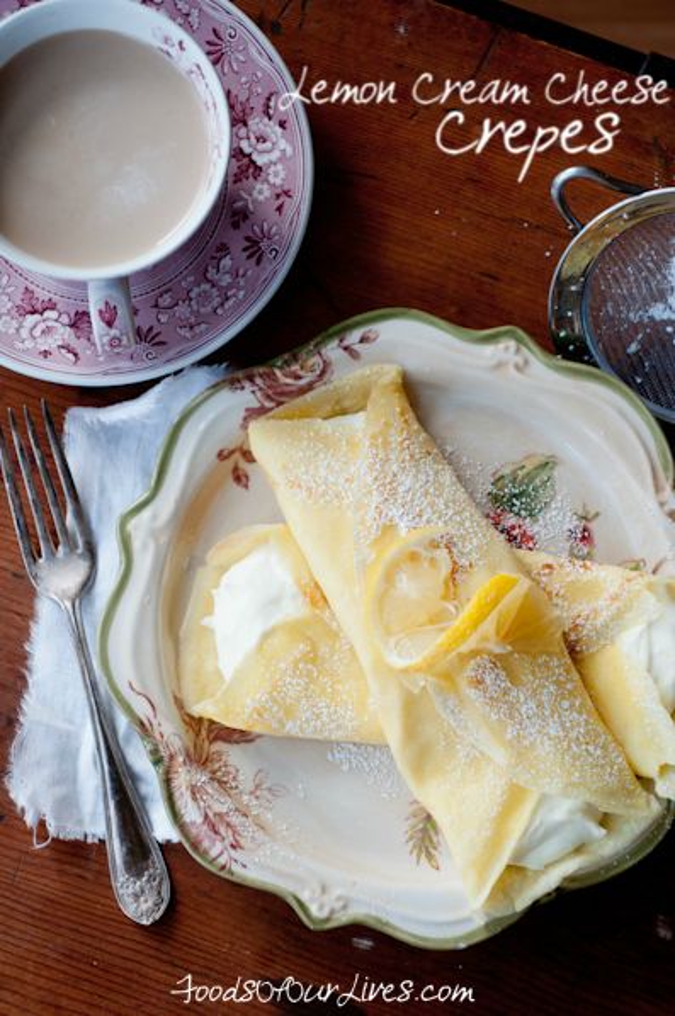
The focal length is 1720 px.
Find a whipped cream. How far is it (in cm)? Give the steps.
Pixel: (252, 605)
Endpoints: (218, 665), (279, 554)
Size in the image = sqrt((279 - 218)^2 + (665 - 554)^2) = 127 px
Physical size ≈ 4.6 cm
Distance from the camera = focal length * physical size / size in the image = 1720 * 4.6 / 127 = 62.3 cm
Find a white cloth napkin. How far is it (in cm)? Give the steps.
Pixel: (51, 653)
Endpoints: (48, 840), (130, 401)
Size in the image = sqrt((130 - 48)^2 + (840 - 401)^2) = 447 px
Physical size ≈ 17.0 cm
Distance from the camera = focal length * physical size / size in the image = 1720 * 17.0 / 447 = 65.4 cm
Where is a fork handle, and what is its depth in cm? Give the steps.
Pixel: (121, 804)
Endpoints: (70, 603), (152, 923)
Size in the image = sqrt((152 - 70)^2 + (923 - 603)^2) = 330 px
Physical size ≈ 12.2 cm
Distance from the camera = focal length * physical size / size in the image = 1720 * 12.2 / 330 = 63.6 cm
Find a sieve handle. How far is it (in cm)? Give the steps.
Pixel: (594, 179)
Endpoints: (553, 199), (645, 187)
Size in the image = sqrt((645 - 553)^2 + (199 - 187)^2) = 93 px
Physical size ≈ 3.5 cm
Distance from the camera = focal length * physical size / size in the image = 1720 * 3.5 / 93 = 64.7 cm
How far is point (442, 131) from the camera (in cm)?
66.3
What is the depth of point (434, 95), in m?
0.66
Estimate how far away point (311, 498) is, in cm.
62.3
